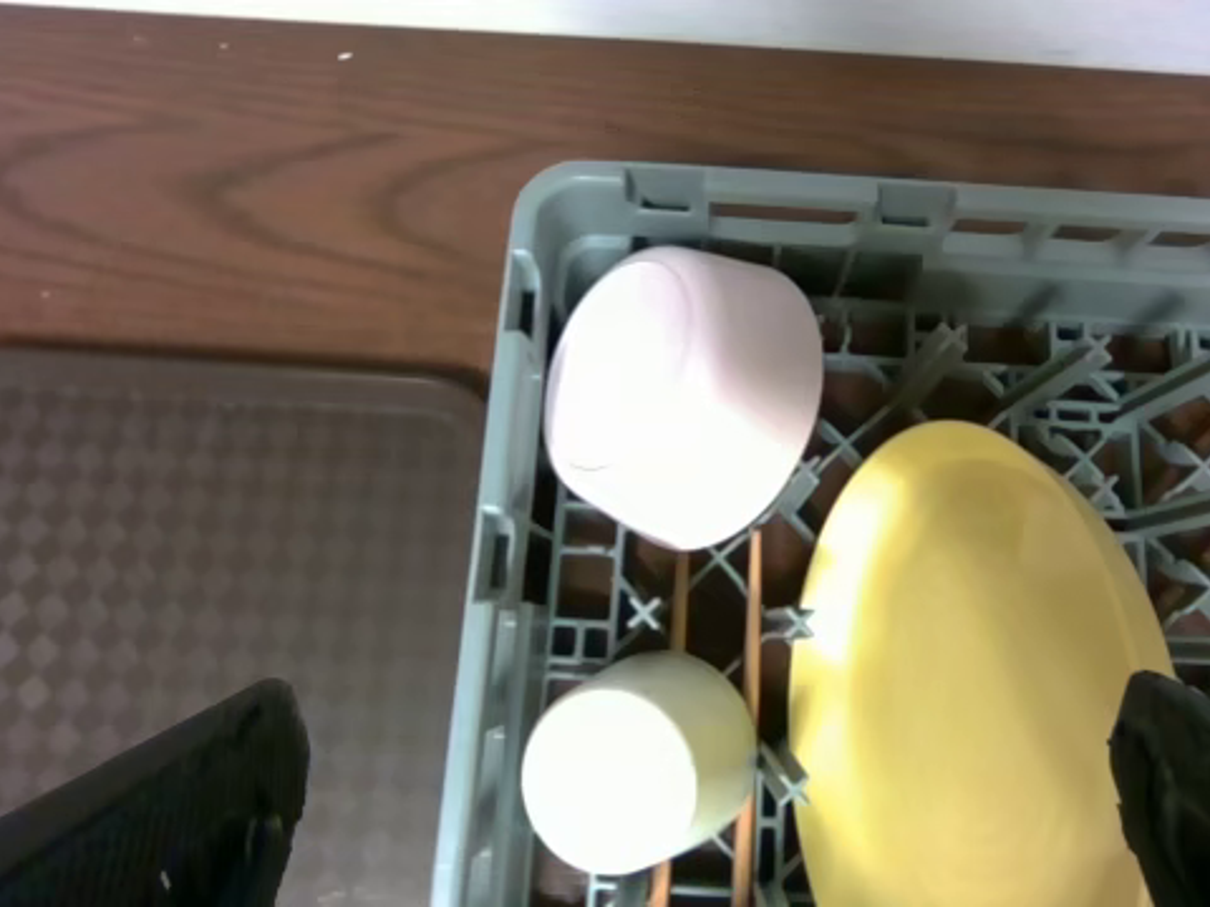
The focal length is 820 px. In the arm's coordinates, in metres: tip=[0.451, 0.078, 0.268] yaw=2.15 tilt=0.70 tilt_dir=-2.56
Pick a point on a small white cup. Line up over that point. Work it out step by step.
Small white cup: pixel (641, 744)
Where the gripper would land: (693, 700)
Gap right in the image ≈ -0.017 m
Gap up in the image ≈ -0.013 m
Image right, in the arm's axes = (cos(yaw), sin(yaw)) = (cos(2.15), sin(2.15)) = (-0.547, 0.837)
Image up, in the arm's axes = (-sin(yaw), cos(yaw)) = (-0.837, -0.547)
Move = gap right × image right + gap up × image up = -0.017 × (-0.547, 0.837) + (-0.013) × (-0.837, -0.547) = (0.020, -0.007) m
Target = tip + move = (0.451, 0.078) + (0.020, -0.007) = (0.471, 0.071) m
Distance to move = √(0.020² + (-0.007)²) = 0.021 m
Already lined up (within 0.02 m)? 0.021 ≥ 0.02, so no
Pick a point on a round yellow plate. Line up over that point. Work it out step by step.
Round yellow plate: pixel (979, 646)
Where the gripper would land: (693, 700)
Gap right in the image ≈ 0.086 m
Gap up in the image ≈ 0.018 m
Image right, in the arm's axes = (cos(yaw), sin(yaw)) = (cos(2.15), sin(2.15)) = (-0.547, 0.837)
Image up, in the arm's axes = (-sin(yaw), cos(yaw)) = (-0.837, -0.547)
Move = gap right × image right + gap up × image up = 0.086 × (-0.547, 0.837) + 0.018 × (-0.837, -0.547) = (-0.062, 0.062) m
Target = tip + move = (0.451, 0.078) + (-0.062, 0.062) = (0.389, 0.140) m
Distance to move = √((-0.062)² + 0.062²) = 0.088 m
Already lined up (within 0.02 m)? 0.088 ≥ 0.02, so no
